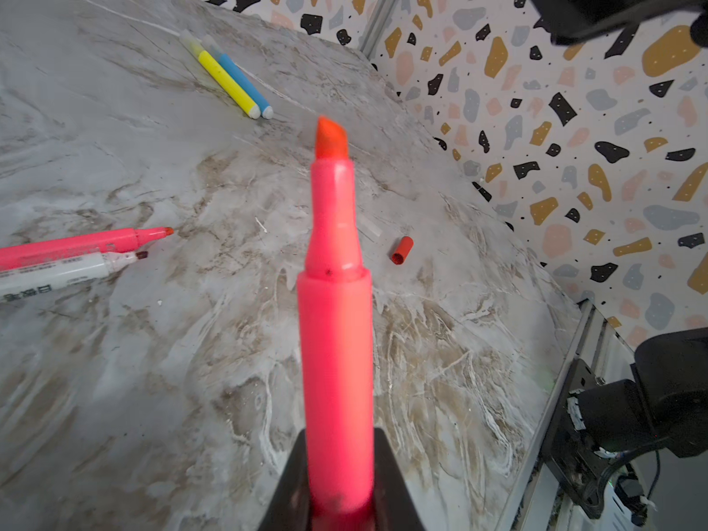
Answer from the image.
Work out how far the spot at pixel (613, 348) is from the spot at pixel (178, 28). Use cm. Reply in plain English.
~81.2 cm

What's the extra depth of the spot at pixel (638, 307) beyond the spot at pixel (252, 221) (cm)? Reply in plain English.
by 27.6 cm

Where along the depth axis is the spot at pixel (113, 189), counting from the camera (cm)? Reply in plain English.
Around 22.8 cm.

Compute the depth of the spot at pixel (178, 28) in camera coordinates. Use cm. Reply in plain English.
That's 39.3 cm.

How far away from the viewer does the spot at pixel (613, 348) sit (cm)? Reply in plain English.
It's 53.1 cm away.

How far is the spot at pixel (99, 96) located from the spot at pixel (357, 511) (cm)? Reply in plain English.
The distance is about 36.2 cm.

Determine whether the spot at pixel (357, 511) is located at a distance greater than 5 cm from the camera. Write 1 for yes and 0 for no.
1

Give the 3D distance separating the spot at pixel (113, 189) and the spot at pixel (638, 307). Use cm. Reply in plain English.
Close to 78.5 cm.

